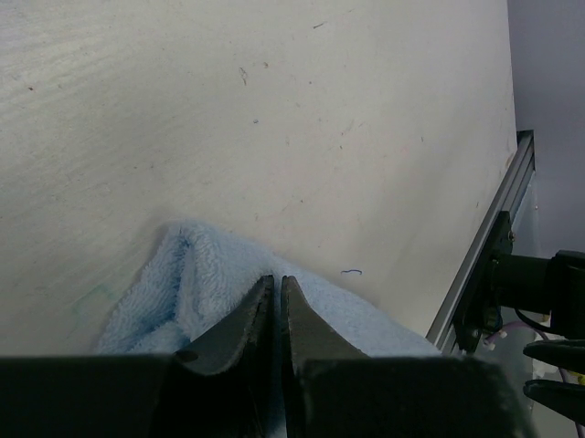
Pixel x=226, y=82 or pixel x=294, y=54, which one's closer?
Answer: pixel x=226, y=82
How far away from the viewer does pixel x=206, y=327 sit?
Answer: 12.8cm
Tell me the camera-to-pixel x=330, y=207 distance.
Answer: 20.7cm
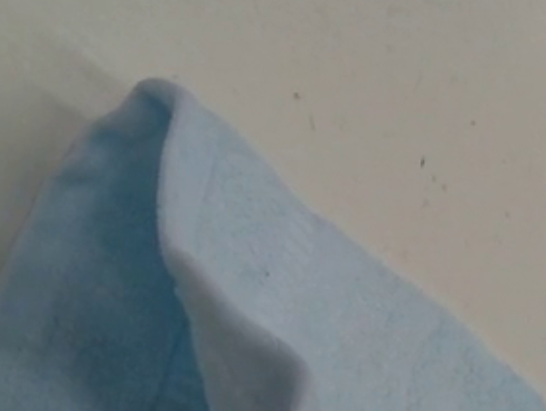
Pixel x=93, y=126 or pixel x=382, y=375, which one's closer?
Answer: pixel x=93, y=126
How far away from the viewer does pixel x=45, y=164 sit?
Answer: 24.0cm
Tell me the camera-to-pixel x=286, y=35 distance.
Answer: 31.1cm
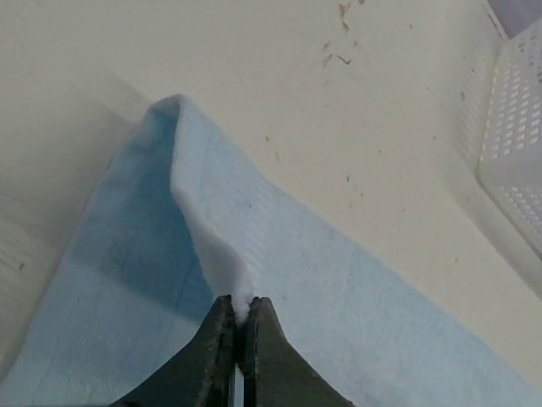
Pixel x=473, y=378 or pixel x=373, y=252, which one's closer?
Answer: pixel x=373, y=252
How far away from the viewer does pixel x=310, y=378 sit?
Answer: 8.4cm
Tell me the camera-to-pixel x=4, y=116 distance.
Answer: 20.7cm
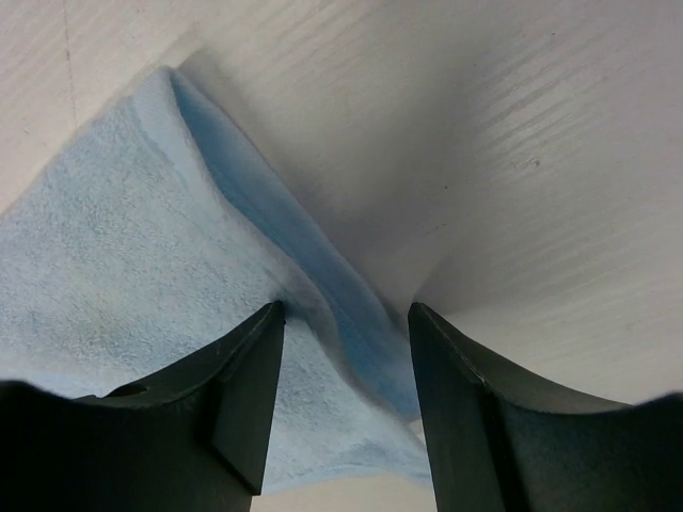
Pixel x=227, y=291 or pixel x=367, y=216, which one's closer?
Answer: pixel x=367, y=216
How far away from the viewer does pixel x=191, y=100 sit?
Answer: 11.6cm
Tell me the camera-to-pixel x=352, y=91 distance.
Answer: 11.2cm
